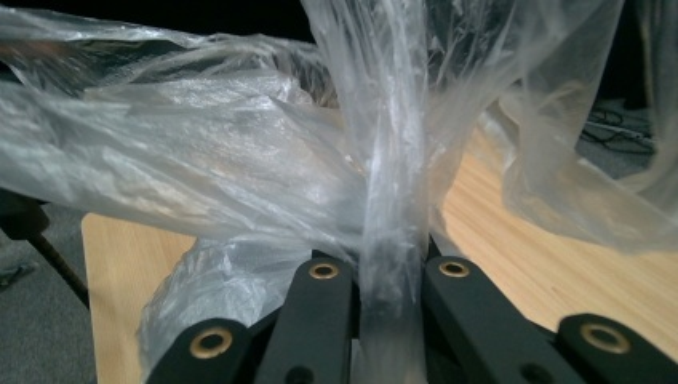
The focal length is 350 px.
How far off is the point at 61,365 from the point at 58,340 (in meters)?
0.09

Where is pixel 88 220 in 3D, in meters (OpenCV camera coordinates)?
(-0.335, 0.038, 0.463)

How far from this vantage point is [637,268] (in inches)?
14.67

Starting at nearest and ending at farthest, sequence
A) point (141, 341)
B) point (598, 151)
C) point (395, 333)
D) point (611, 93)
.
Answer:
point (395, 333) < point (141, 341) < point (598, 151) < point (611, 93)

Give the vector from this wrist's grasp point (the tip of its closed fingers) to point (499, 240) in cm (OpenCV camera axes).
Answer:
(18.1, 5.1, 29.5)

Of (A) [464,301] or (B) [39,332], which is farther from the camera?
(B) [39,332]

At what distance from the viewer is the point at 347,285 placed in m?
0.07

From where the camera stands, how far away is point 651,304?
34.2 cm

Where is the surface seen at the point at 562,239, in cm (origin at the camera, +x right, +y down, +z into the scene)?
(26.2, 5.6, 40.5)

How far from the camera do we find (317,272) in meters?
0.07

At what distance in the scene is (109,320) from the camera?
35.6cm

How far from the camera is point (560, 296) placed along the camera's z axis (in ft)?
1.15

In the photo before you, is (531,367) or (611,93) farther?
(611,93)

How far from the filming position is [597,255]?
0.39 m

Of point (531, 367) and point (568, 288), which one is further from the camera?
point (568, 288)

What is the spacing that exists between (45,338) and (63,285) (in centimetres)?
18.9

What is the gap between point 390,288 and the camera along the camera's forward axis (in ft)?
0.26

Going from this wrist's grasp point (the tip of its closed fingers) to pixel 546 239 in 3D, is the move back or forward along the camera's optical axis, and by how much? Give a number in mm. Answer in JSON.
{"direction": "forward", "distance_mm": 294}

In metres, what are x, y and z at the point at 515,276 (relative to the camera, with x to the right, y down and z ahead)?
(0.191, 0.091, 0.372)

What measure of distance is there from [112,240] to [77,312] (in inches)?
36.81

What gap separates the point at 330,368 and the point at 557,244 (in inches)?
17.14

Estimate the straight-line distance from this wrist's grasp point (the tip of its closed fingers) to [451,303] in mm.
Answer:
53

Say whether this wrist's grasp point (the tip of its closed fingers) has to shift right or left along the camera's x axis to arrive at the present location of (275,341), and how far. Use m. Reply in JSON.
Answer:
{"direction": "left", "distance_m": 0.019}

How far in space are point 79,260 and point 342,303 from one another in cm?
152.2

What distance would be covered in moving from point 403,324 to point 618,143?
202.4cm

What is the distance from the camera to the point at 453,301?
6.2 cm

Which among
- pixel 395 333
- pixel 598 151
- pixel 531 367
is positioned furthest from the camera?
pixel 598 151
